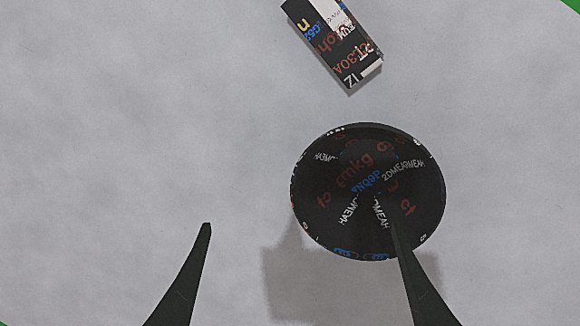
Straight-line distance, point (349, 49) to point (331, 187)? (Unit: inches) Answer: 4.6
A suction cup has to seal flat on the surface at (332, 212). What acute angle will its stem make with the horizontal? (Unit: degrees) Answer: 31
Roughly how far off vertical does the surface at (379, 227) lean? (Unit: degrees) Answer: 30
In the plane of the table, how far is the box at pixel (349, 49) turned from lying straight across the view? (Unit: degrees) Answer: 48
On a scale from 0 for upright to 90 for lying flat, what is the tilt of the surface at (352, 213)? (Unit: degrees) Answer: 36
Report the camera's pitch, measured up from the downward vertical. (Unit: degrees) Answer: 27
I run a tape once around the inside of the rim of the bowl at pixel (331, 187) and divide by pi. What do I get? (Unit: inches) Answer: 4.1
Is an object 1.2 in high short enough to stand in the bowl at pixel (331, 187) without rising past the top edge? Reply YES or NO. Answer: YES
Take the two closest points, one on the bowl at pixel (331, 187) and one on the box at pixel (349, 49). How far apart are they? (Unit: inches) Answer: 0.9
